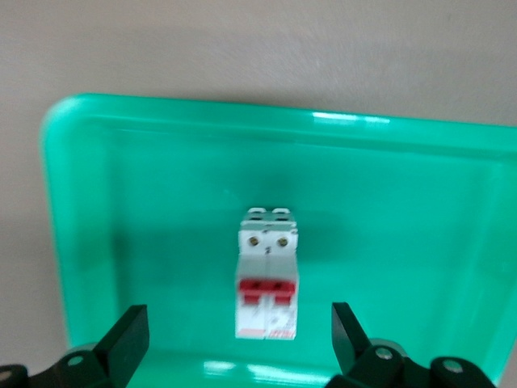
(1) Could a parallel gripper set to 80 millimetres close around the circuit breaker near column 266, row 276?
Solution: yes
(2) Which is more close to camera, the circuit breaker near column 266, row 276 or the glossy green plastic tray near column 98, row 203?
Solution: the circuit breaker
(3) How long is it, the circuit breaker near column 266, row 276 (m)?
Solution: approx. 0.083 metres
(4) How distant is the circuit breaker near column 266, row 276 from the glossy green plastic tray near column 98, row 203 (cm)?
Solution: approx. 14.1 centimetres
